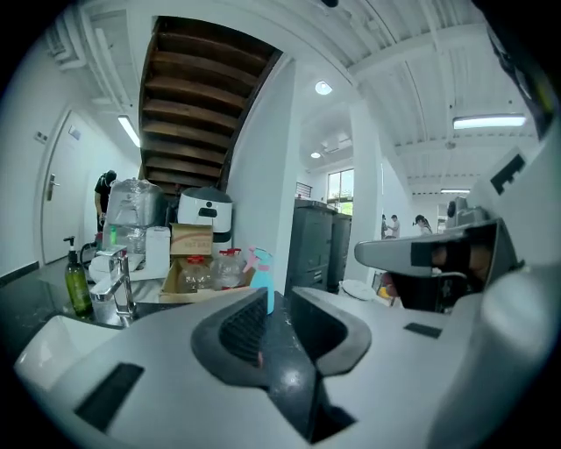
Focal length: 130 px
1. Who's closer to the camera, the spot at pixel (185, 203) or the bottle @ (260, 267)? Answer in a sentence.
That would be the bottle @ (260, 267).
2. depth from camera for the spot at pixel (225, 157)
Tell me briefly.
About 169.0 cm from the camera.
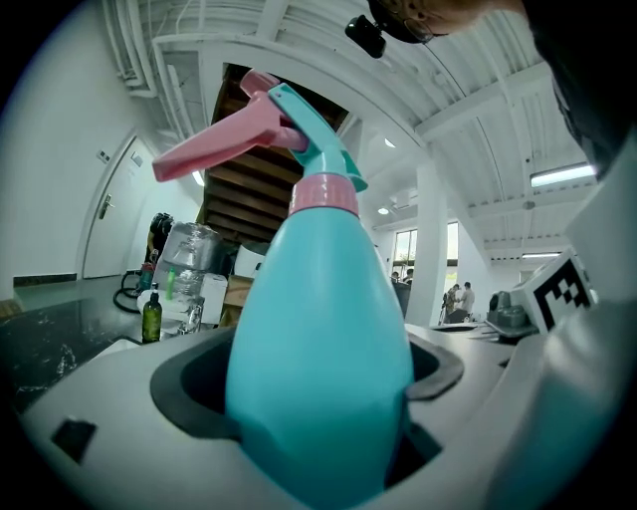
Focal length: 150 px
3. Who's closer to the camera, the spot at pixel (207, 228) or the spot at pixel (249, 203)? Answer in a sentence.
That would be the spot at pixel (207, 228).
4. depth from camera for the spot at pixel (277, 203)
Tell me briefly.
About 208.3 cm from the camera.
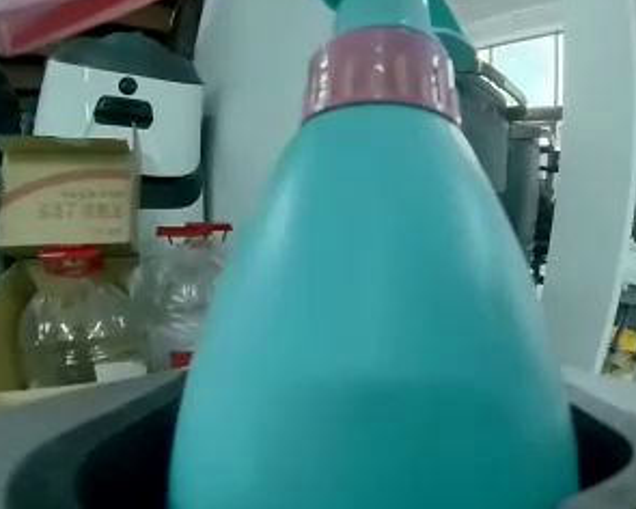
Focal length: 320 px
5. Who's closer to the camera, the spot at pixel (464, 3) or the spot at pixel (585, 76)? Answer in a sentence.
That would be the spot at pixel (585, 76).
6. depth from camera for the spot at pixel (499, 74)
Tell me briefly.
About 64.8 cm from the camera.
